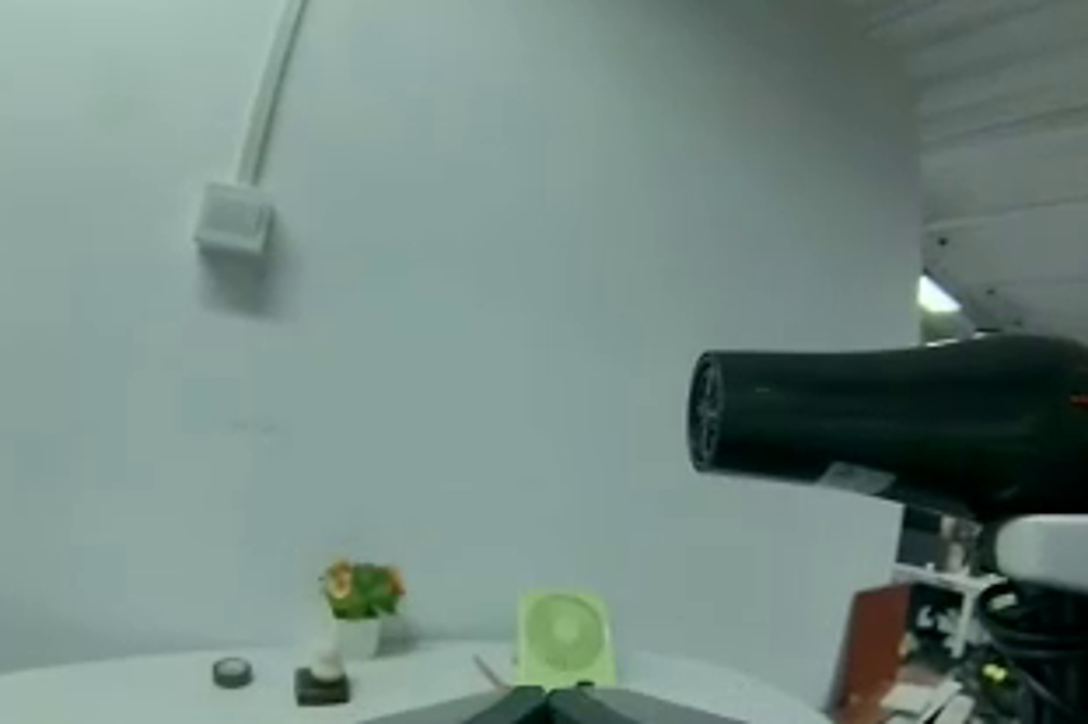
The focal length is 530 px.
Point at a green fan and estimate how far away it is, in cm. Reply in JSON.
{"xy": [564, 638], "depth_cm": 70.0}
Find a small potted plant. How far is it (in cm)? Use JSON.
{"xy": [358, 596], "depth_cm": 67.5}
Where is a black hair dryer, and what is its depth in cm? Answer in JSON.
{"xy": [921, 414], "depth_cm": 16.2}
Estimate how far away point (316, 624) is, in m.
0.720
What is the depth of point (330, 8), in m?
0.638
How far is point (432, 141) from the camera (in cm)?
73.6
